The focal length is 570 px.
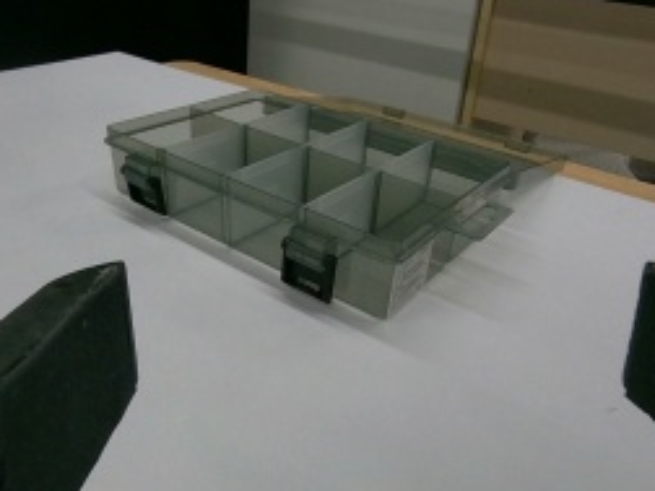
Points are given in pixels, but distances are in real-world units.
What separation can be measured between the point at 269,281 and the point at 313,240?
39 mm

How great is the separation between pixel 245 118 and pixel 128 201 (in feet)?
0.37

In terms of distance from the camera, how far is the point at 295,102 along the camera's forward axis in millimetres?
397

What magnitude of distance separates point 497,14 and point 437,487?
1.37 m

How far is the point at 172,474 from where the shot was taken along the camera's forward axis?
177 mm

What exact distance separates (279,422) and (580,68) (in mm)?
1315

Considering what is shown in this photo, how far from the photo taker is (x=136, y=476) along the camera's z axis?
0.17 meters

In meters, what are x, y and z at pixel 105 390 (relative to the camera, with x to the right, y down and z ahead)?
(-0.032, 0.021, 0.081)

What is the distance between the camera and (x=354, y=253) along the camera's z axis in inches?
9.21

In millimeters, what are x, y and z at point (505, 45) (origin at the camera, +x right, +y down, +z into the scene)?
(429, -482, 1362)

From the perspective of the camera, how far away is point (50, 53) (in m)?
1.24

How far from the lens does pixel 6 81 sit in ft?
1.71

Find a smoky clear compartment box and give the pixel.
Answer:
(323, 196)

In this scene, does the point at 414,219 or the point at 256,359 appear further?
the point at 414,219

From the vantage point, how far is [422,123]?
49.4 cm

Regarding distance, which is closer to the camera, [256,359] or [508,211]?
[256,359]

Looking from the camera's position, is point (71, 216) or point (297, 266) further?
point (71, 216)

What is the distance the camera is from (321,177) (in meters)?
0.32
